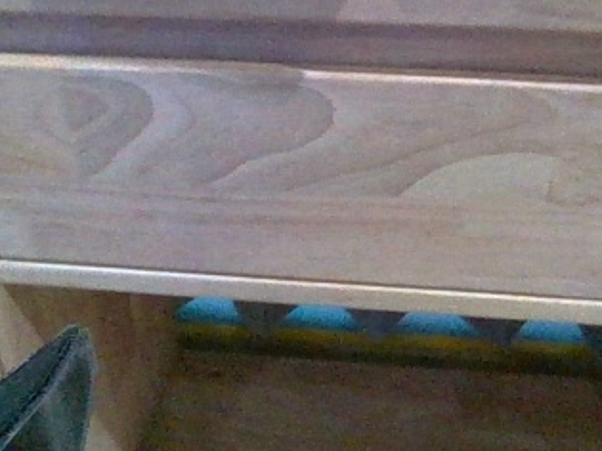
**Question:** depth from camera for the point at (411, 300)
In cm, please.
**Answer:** 44.8 centimeters

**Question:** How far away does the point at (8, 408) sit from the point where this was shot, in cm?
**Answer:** 8.4 centimeters

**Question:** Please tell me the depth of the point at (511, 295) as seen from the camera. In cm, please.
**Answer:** 43.6 centimeters

